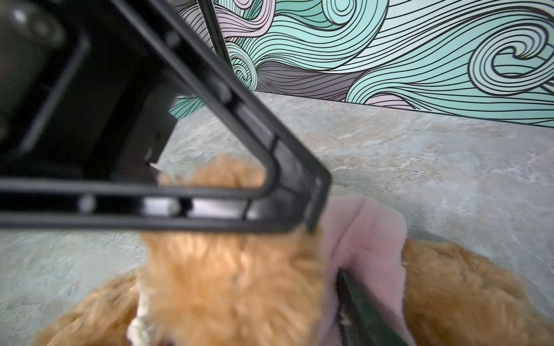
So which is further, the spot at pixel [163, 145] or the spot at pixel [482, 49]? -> The farther one is the spot at pixel [482, 49].
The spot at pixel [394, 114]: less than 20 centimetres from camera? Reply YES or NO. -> NO
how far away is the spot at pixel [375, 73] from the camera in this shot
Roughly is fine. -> The spot at pixel [375, 73] sits about 44 centimetres away.
